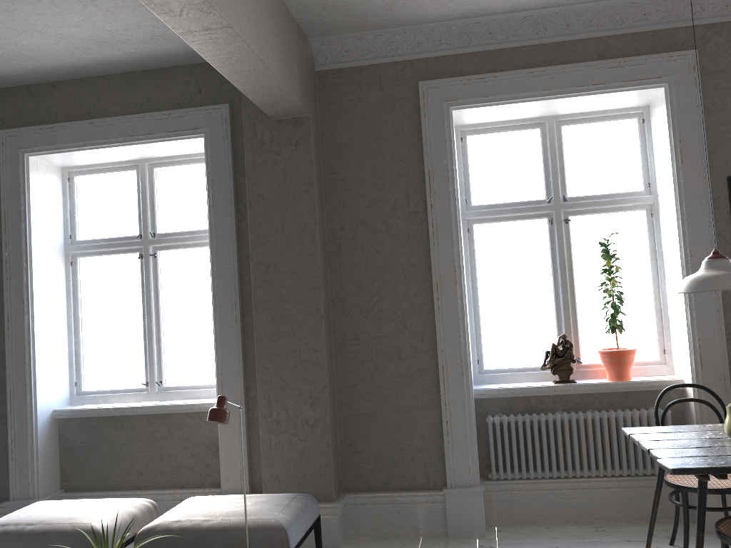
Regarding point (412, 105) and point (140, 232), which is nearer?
point (412, 105)

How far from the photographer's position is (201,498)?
11.8 ft

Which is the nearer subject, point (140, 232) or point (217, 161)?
point (217, 161)

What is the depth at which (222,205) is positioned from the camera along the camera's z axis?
4.36 meters

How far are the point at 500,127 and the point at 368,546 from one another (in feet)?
9.76

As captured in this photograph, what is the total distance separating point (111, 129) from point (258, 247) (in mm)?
1470

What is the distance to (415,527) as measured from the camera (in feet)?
13.4

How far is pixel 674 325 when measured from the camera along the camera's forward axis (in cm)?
417

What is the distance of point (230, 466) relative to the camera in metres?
4.26

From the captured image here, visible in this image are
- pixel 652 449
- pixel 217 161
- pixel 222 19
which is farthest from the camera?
pixel 217 161

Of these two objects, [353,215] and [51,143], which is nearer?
[353,215]

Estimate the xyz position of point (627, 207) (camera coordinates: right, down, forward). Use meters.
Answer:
(1.63, -0.46, 4.40)

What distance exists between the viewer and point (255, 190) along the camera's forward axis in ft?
13.6

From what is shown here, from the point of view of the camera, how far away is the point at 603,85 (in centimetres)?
404

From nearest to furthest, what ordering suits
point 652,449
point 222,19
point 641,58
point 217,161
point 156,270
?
point 222,19
point 652,449
point 641,58
point 217,161
point 156,270

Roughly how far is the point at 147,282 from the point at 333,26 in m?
2.36

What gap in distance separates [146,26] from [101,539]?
2946mm

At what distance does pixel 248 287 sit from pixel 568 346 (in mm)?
2204

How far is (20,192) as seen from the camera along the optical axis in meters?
4.57

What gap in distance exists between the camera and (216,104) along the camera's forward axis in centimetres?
443

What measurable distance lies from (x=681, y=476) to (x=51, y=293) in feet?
14.6

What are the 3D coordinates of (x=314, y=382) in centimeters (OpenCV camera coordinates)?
(-50, 69, 403)

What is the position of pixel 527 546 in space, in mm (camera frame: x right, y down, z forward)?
(812, 1636, 3799)
